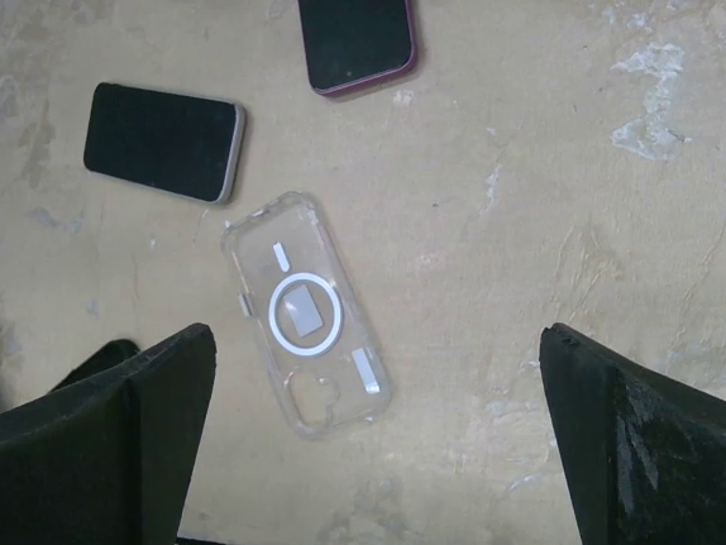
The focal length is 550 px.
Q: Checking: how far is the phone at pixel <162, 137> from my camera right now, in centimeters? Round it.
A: approximately 40 cm
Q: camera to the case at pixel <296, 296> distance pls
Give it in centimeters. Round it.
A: approximately 36 cm
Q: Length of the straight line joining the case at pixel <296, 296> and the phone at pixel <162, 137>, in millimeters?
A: approximately 156 mm
